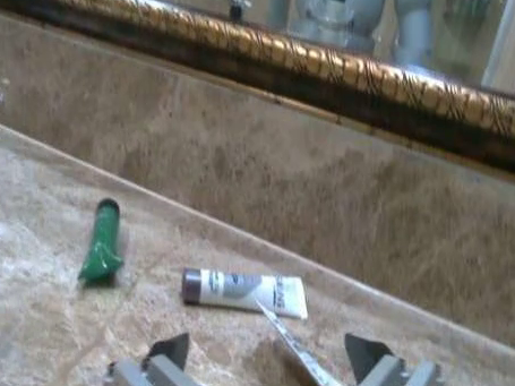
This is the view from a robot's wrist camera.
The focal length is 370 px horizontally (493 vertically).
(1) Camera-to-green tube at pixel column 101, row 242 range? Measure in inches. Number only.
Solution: 12.5
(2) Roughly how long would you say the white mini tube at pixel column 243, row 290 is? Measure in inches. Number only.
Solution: 4.6
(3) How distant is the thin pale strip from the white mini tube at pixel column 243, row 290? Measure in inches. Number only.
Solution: 2.7
